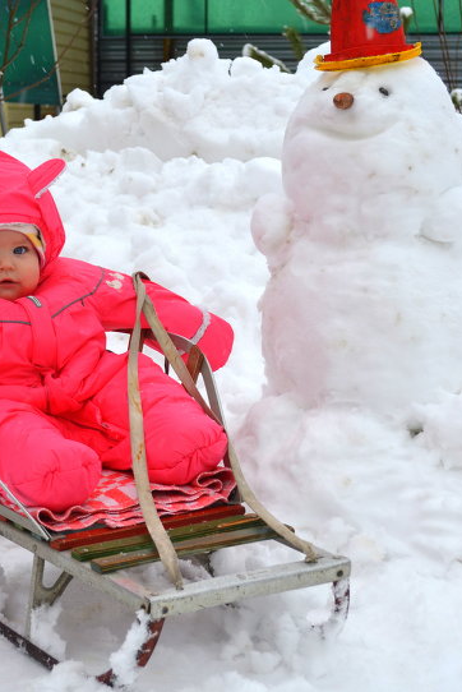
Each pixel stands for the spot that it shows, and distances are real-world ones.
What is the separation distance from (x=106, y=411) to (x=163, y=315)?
14.9 inches

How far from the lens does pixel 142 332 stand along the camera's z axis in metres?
3.56

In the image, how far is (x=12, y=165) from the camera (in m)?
3.57

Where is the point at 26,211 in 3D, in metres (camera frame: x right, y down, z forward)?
(-0.67, -0.44, 3.41)

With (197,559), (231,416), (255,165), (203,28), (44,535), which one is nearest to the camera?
(44,535)

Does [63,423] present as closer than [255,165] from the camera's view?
Yes

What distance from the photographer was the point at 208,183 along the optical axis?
19.0ft

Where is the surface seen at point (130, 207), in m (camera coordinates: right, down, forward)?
(-0.55, -0.76, 5.71)

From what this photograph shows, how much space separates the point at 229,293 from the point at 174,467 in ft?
6.54

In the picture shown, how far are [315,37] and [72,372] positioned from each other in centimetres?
1084

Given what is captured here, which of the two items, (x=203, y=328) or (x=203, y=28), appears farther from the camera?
(x=203, y=28)

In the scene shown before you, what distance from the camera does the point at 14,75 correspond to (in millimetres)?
10691

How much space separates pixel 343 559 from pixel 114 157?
4.00 meters

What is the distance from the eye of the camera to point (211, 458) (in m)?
3.13

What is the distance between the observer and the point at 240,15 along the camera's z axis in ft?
43.9

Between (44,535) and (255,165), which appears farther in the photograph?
(255,165)

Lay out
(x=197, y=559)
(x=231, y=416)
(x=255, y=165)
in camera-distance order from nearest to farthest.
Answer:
(x=197, y=559) < (x=231, y=416) < (x=255, y=165)

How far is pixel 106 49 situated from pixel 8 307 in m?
11.2

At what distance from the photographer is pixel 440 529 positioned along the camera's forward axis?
3173 mm

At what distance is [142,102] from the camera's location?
6356 millimetres

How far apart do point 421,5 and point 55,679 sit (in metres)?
12.2

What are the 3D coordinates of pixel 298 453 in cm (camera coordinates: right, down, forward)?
(22, 36, 346)

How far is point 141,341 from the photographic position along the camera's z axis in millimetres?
3549
